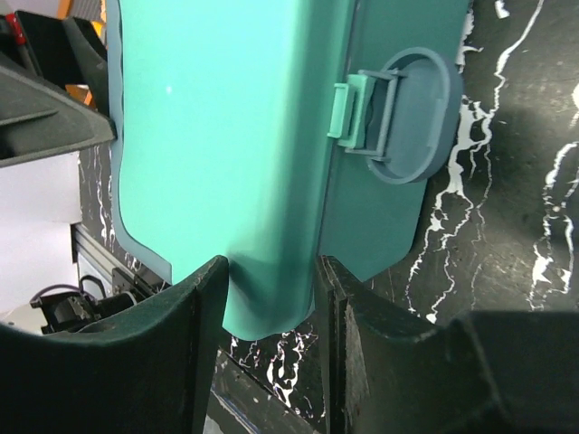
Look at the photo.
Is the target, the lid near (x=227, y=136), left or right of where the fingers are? left
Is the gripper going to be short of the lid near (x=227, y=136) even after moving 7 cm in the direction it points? no
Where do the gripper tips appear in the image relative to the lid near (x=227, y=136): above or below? below
